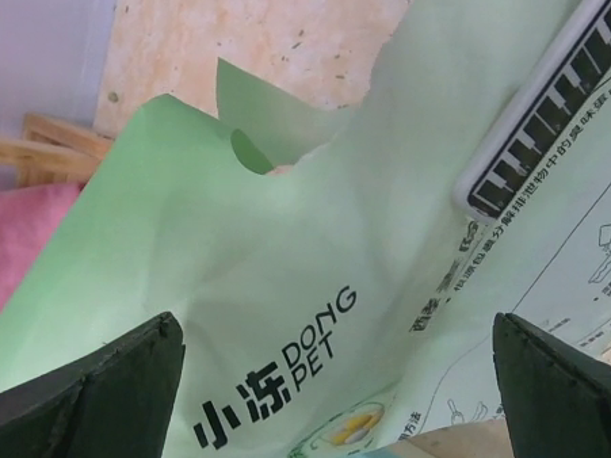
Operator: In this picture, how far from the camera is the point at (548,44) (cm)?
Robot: 10.3 centimetres
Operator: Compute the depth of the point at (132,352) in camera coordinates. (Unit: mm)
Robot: 116 millimetres
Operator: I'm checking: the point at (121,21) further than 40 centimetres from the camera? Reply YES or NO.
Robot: YES
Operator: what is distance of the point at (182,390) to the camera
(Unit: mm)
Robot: 144 millimetres
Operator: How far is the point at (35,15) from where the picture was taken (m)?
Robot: 0.544 metres
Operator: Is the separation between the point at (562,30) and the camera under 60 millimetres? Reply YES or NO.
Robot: NO
